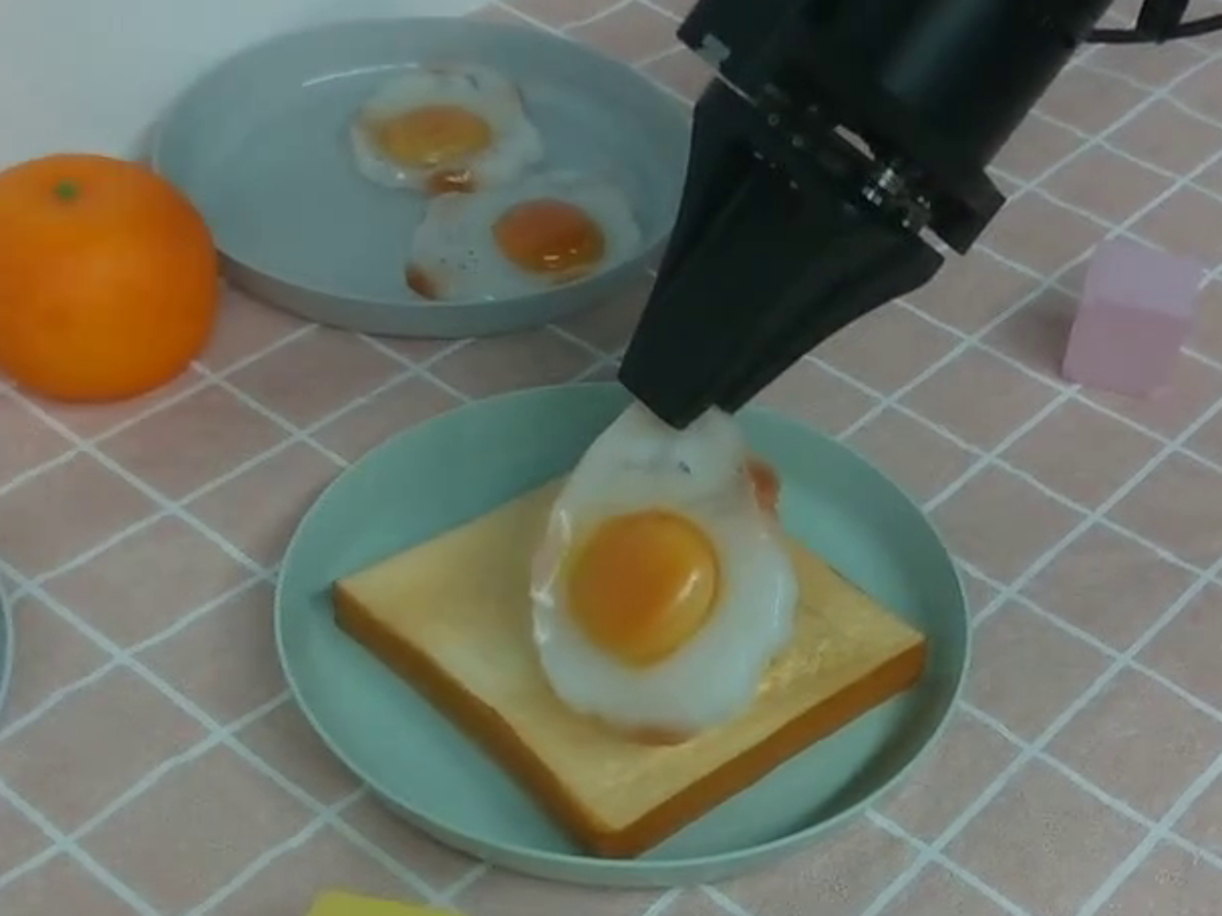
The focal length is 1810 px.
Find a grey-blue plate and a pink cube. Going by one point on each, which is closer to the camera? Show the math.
Grey-blue plate: at (504, 443), depth ~ 58.1 cm
Pink cube: at (1140, 282), depth ~ 66.4 cm
Depths: 58.1 < 66.4
Answer: grey-blue plate
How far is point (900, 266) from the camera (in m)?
0.448
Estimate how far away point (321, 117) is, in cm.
71.9
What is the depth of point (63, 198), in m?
0.552
